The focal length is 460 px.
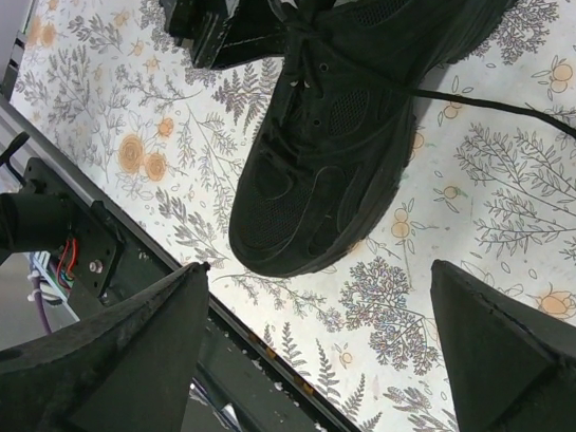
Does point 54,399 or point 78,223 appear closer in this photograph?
point 54,399

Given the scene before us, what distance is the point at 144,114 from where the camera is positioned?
0.460m

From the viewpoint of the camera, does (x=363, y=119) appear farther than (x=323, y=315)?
No

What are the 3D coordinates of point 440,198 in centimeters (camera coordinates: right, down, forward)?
(10.0, -1.2, 29.2)

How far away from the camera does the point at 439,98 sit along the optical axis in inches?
11.34

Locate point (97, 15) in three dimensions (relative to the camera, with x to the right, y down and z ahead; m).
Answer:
(-0.205, -0.218, 0.507)

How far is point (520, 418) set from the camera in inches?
3.11

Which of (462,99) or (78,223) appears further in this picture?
(78,223)

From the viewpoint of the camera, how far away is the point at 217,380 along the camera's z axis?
403 mm

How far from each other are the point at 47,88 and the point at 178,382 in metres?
0.552

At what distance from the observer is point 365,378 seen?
0.322 meters

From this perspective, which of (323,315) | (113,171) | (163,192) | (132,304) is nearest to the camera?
(132,304)

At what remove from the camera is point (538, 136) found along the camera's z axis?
25.8 cm

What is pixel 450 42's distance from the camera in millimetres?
252

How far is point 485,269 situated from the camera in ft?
0.903

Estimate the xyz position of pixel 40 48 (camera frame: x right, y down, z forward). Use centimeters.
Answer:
(-29.9, -20.5, 57.3)

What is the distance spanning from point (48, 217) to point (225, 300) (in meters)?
0.225

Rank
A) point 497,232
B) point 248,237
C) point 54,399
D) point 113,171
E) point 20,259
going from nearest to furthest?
point 54,399
point 497,232
point 248,237
point 113,171
point 20,259

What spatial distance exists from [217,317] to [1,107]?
0.452 metres

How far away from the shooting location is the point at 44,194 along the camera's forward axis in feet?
1.657

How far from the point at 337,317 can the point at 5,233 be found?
1.064 ft

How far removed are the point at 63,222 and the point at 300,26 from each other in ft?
1.242

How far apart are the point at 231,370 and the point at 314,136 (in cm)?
23.2
